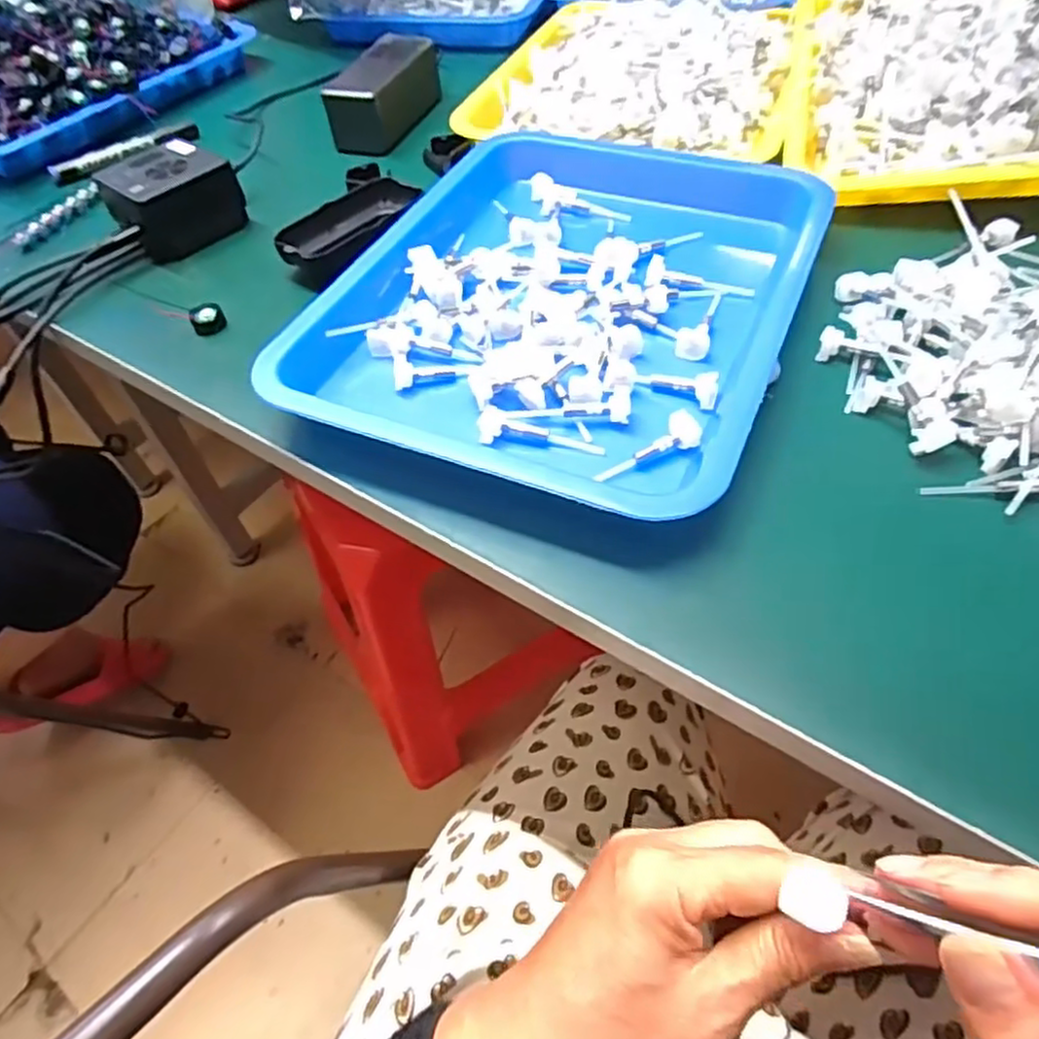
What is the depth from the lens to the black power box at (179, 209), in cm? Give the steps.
Edges: (119, 226), (234, 169)
True size across the line of sight: about 9.4 cm
Apparent size = sqrt((234 - 119)^2 + (226 - 169)^2) = 128 px
Focal length: about 700 px
Distance from the camera = focal length * true size / apparent size = 700 * 9.4 / 128 = 51.4 cm
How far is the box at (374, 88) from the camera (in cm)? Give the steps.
Edges: (333, 140), (437, 50)
True size across the line of sight: about 12.0 cm
Apparent size = sqrt((437 - 333)^2 + (140 - 50)^2) = 138 px
Distance from the camera = focal length * true size / apparent size = 700 * 12.0 / 138 = 60.9 cm
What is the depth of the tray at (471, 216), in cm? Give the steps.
Edges: (273, 340), (732, 479)
True size across the line of sight: about 29.7 cm
Apparent size = sqrt((732 - 273)^2 + (479 - 340)^2) = 480 px
Distance from the camera = focal length * true size / apparent size = 700 * 29.7 / 480 = 43.3 cm
